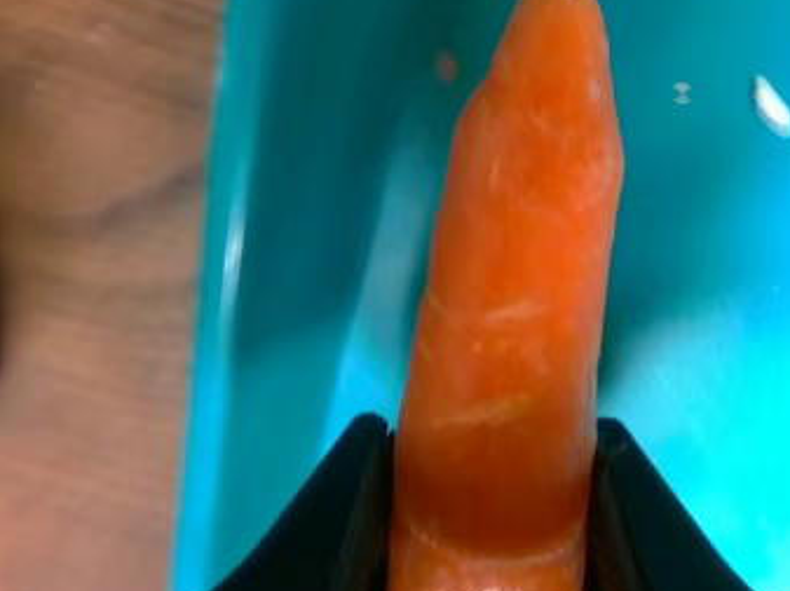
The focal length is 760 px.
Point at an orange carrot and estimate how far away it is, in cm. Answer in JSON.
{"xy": [498, 404], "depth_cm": 7.6}
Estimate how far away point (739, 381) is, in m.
0.104
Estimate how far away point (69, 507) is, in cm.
13.8
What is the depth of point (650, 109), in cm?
8.7
